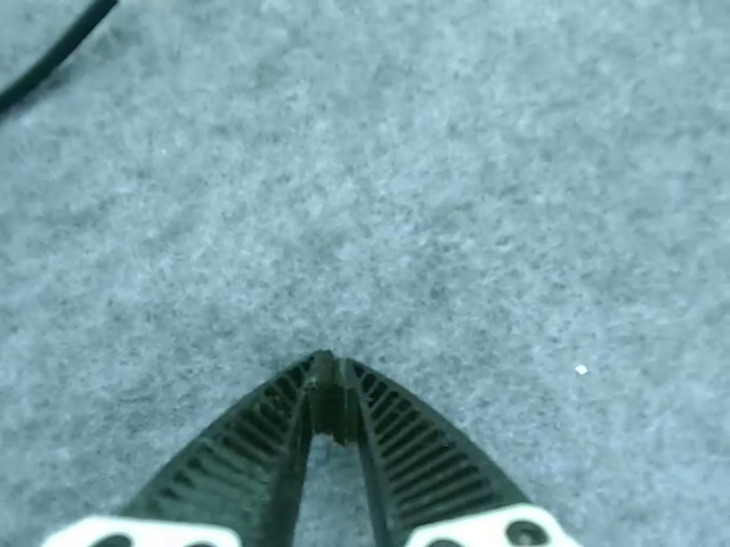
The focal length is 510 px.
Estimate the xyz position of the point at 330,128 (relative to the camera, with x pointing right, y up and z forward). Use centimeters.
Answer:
(-1.2, 3.6, 12.8)

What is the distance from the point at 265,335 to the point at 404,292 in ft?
0.12

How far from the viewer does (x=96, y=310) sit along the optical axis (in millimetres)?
128

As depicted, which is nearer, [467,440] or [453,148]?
[467,440]

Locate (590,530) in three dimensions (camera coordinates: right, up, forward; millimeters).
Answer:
(50, -60, 121)

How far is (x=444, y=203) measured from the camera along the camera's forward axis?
123mm

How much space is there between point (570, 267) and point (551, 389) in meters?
0.03

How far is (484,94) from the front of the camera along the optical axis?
12.6 centimetres

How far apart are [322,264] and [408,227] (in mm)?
23

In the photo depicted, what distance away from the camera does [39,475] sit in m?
0.12

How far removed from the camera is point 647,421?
4.82 inches

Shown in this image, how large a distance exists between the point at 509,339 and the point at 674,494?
5.3cm

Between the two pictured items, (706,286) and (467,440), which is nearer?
(467,440)

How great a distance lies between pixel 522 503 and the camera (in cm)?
8.0

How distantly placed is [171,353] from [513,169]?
0.09 meters

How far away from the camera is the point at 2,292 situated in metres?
0.13

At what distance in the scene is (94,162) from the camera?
13.1cm

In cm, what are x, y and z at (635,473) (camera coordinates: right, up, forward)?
(6.1, -4.7, 12.2)

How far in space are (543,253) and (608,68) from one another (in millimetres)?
48

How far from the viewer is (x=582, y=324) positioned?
0.404 feet
